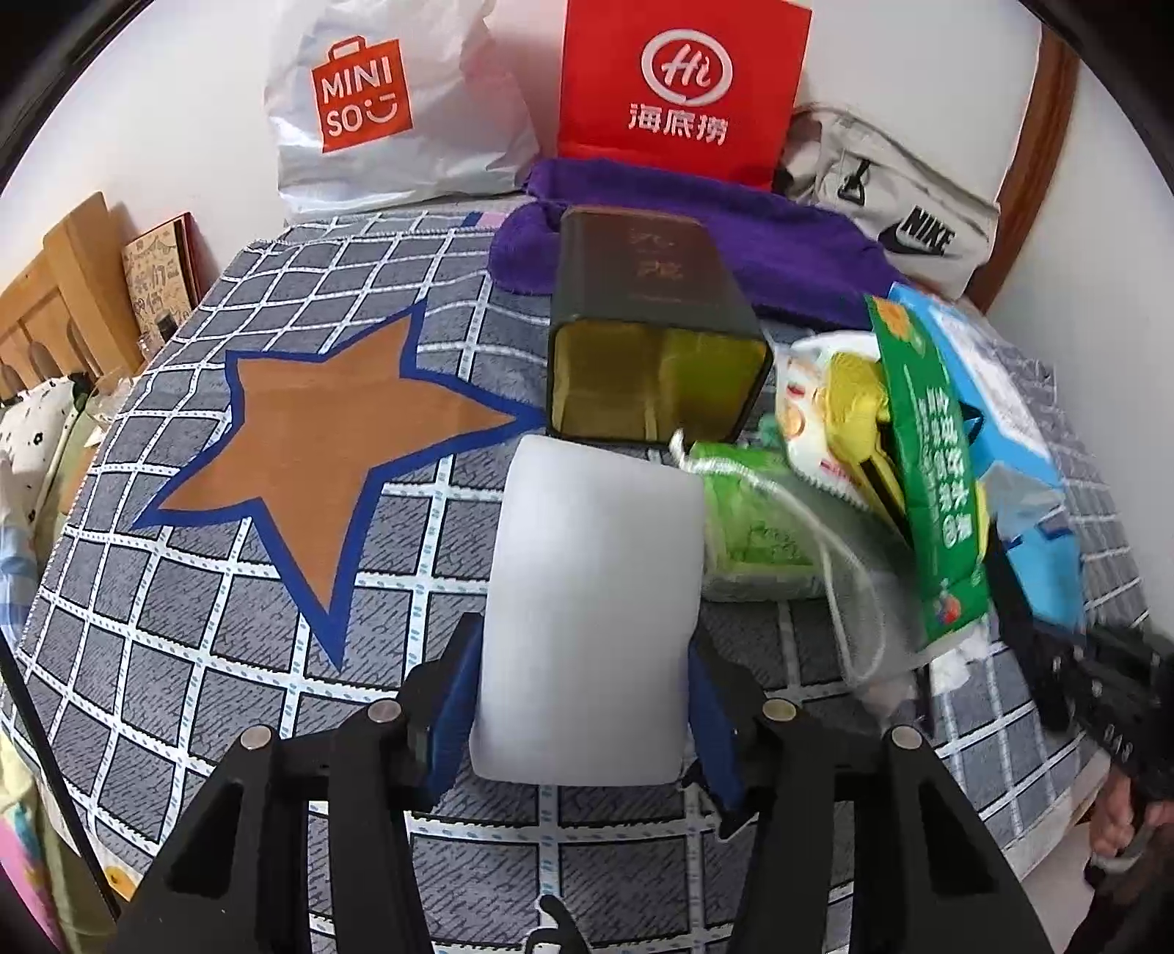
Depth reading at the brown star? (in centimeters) 17.1 cm.
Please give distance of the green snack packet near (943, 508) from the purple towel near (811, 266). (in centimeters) 31.8 cm.
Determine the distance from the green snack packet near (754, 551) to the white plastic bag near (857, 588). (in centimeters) 3.7 cm.
